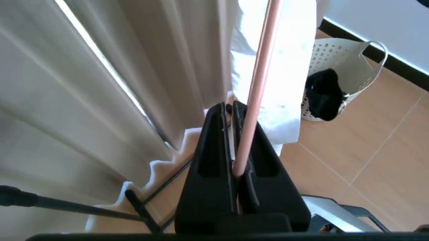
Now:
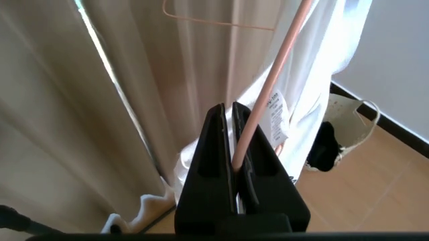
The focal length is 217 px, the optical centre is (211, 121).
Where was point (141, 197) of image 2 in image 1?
[150, 163]
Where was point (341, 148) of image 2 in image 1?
[345, 96]
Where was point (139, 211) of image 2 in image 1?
[150, 176]
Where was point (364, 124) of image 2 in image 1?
[371, 67]
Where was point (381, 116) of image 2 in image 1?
[389, 56]
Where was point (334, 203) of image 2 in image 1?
[338, 150]
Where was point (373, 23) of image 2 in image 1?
out of view
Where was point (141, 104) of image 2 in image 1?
[129, 72]
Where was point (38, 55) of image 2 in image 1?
[0, 28]
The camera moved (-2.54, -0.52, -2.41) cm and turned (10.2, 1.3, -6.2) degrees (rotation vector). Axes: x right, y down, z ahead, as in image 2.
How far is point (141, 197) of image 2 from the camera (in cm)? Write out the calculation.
Match in image 1: (150, 163)
Lens distortion: small
Corrected for the turn = (150, 163) rotated by (-10.2, -1.3, 6.2) degrees = (135, 198)
Shift in x = 135 - 141 = -6 px, too small to triangulate
Depth: about 119.0 cm
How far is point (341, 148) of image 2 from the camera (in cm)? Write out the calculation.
Match in image 1: (345, 96)
Lens distortion: small
Corrected for the turn = (345, 96) rotated by (-10.2, -1.3, 6.2) degrees = (338, 149)
Shift in x = 338 - 341 = -3 px, too small to triangulate
Depth: about 95.2 cm
